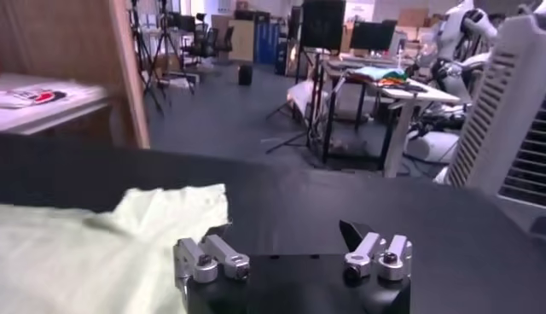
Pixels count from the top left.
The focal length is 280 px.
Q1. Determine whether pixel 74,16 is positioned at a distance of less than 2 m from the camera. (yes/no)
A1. yes

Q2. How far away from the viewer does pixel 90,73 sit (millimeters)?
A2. 1399 mm

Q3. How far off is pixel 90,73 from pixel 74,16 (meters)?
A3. 0.255 m

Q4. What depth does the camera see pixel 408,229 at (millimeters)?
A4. 439 mm

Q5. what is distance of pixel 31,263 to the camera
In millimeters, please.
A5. 334 mm

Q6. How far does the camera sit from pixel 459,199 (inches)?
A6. 20.7 in

